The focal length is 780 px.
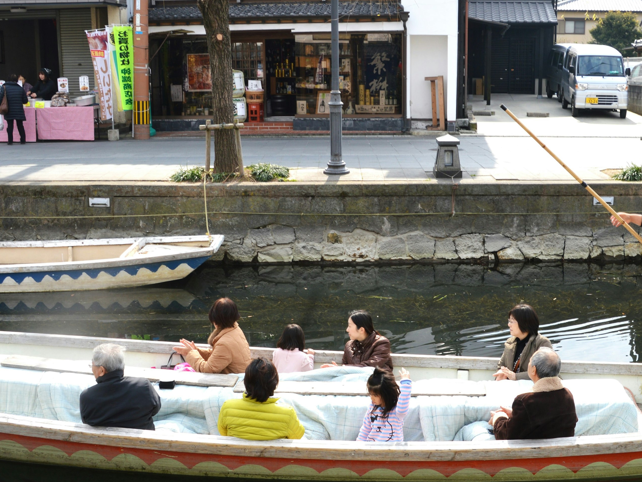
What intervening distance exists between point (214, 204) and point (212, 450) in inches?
282

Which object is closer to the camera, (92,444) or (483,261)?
(92,444)

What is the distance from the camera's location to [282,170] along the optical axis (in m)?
13.0

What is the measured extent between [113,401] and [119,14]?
16.3 m

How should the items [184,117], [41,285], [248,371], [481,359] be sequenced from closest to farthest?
[248,371] → [481,359] → [41,285] → [184,117]

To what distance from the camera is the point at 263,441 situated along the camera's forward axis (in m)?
5.54

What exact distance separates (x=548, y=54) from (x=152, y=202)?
21.2m

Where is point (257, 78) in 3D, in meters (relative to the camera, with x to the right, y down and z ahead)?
(-1.66, -4.25, 20.71)

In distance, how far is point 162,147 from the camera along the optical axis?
17609 mm

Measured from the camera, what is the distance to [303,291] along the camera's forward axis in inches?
440

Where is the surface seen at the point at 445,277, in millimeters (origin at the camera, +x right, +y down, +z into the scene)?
(1887, 549, 11692)

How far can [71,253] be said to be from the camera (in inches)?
442

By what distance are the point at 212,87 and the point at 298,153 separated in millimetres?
3740

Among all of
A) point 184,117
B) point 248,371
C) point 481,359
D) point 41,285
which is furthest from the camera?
point 184,117

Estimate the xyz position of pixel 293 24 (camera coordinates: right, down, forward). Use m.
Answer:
(-0.67, -5.29, 19.27)

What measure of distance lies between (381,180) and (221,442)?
294 inches

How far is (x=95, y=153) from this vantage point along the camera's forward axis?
1671 centimetres

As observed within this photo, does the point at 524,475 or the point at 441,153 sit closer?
the point at 524,475

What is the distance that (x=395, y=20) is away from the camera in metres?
19.0

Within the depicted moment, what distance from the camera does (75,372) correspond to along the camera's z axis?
254 inches

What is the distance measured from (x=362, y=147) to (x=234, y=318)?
440 inches

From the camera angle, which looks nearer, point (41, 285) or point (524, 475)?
point (524, 475)

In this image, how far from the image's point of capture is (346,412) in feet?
19.3
